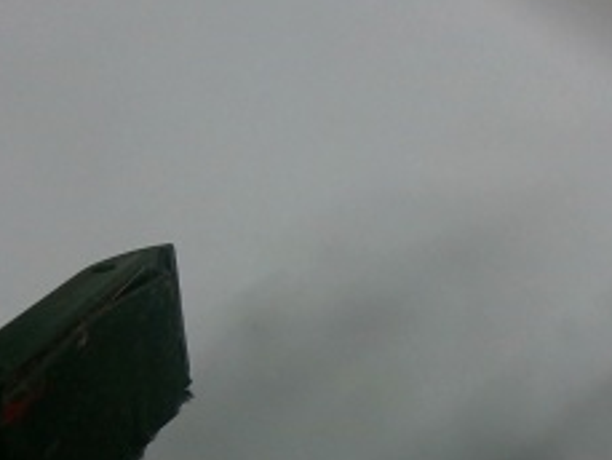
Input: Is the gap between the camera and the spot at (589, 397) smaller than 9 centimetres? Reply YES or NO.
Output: NO.
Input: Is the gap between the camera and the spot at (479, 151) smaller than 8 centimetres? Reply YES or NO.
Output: NO.
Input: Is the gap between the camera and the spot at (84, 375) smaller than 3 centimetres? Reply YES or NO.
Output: NO.
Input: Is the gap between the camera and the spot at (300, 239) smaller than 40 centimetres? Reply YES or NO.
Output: YES.
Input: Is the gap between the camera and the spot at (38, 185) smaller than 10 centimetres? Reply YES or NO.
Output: NO.
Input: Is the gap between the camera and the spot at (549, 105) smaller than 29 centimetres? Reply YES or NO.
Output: YES.
